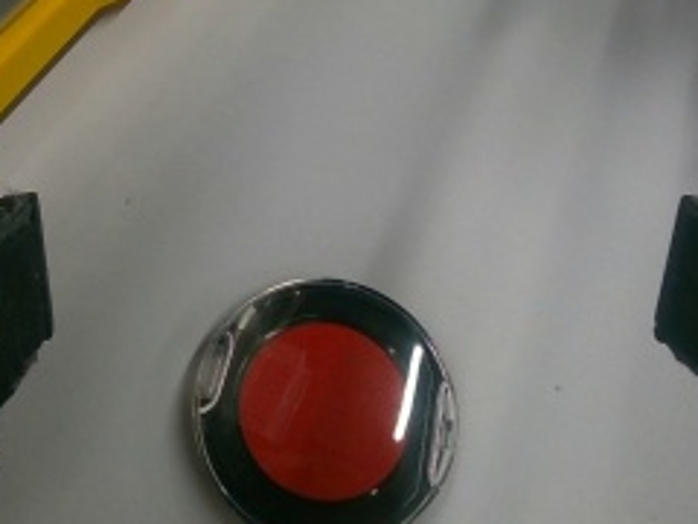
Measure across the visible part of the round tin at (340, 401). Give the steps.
Real span ~ 6.4 cm
Edges: (193, 401), (455, 401)
Apparent span = 455 - 193 = 262 px
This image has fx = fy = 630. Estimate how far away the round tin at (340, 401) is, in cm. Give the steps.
Depth = focal length * real span / apparent span = 630 * 6.4 / 262 = 15.4 cm
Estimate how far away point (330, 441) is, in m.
0.147
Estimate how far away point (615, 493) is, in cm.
15.4
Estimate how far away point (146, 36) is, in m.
0.222
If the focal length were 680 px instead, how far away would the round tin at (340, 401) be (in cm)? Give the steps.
Depth = focal length * real span / apparent span = 680 * 6.4 / 262 = 16.6 cm
